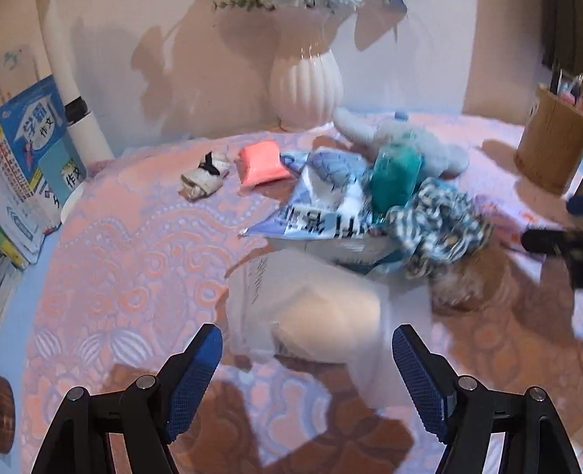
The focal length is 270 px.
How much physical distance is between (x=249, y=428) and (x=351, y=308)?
8.3 centimetres

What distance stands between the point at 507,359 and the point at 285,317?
140 millimetres

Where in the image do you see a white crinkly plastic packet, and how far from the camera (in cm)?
(317, 310), 11.2 cm

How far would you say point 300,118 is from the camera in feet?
0.998

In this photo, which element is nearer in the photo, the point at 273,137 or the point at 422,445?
the point at 422,445

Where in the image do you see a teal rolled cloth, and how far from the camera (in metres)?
(395, 174), 0.154 metres

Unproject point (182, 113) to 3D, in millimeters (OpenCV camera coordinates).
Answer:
(-165, -188, 352)

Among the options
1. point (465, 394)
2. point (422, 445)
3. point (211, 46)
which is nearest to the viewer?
point (465, 394)

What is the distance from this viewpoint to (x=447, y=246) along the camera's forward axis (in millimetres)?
109

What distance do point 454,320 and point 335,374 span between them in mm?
81

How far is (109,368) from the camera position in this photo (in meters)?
0.134

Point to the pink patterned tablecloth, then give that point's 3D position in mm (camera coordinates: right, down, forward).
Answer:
(133, 270), at (-129, 25, 190)

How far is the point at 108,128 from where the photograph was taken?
33.6cm

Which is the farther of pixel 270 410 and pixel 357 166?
pixel 357 166

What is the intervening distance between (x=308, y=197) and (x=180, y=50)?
308mm

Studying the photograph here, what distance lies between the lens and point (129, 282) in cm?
18.2

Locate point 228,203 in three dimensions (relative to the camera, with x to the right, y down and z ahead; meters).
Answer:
(-0.057, -0.031, 0.238)

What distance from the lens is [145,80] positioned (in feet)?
0.990

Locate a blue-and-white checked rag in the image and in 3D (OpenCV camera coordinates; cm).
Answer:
(439,227), at (7.2, -0.6, 11.8)

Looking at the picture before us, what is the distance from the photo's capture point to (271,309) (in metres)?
0.114

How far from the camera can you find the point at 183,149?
1.041 ft
